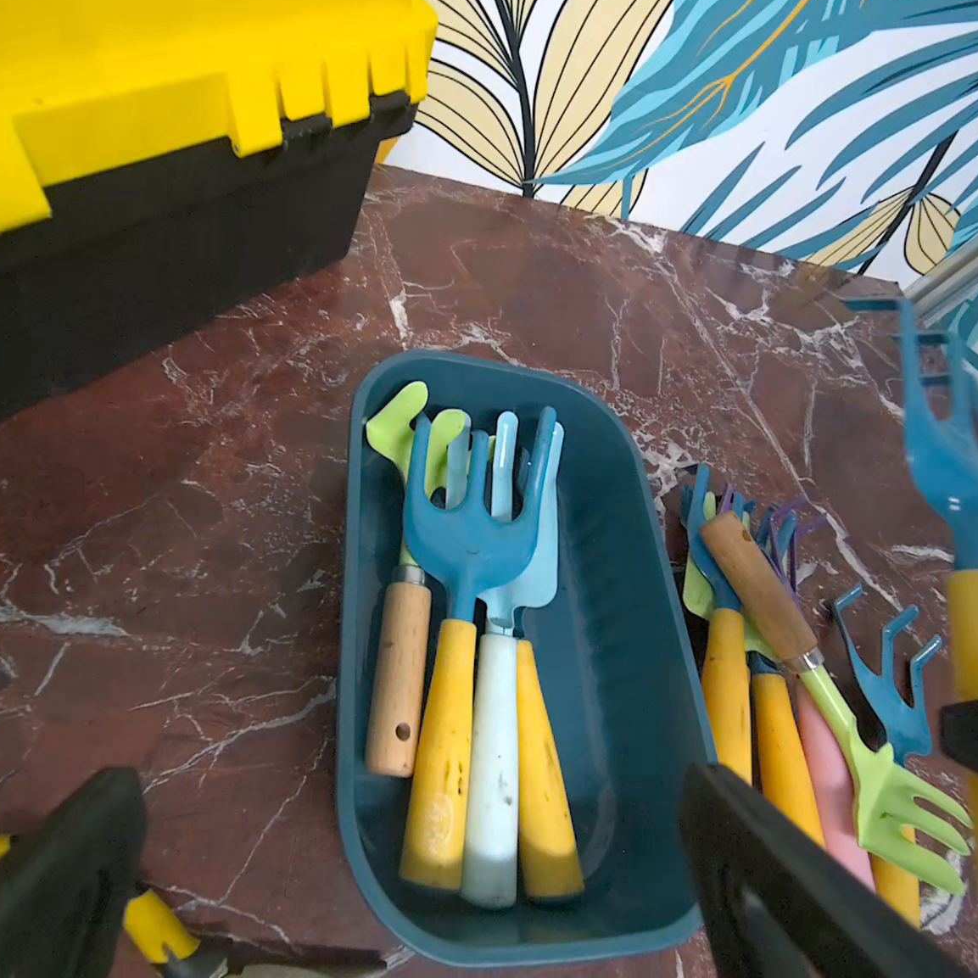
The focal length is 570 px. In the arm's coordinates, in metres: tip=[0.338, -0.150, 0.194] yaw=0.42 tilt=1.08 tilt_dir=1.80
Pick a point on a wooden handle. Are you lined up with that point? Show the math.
Wooden handle: pixel (403, 640)
Where the gripper would land, going straight down: (265, 832)
Error right in the image ≈ 0.050 m
Error up in the image ≈ 0.072 m
Image right, in the arm's axes = (cos(yaw), sin(yaw)) = (cos(0.42), sin(0.42)) = (0.913, 0.408)
Image up, in the arm's axes = (-sin(yaw), cos(yaw)) = (-0.408, 0.913)
Move = error right × image right + error up × image up = 0.050 × (0.913, 0.408) + 0.072 × (-0.408, 0.913) = (0.016, 0.086) m
Target = tip + move = (0.338, -0.150) + (0.016, 0.086) = (0.354, -0.064) m
Distance to move = √(0.016² + 0.086²) = 0.087 m
Lined up (within 0.02 m)? 0.087 ≥ 0.02, so no
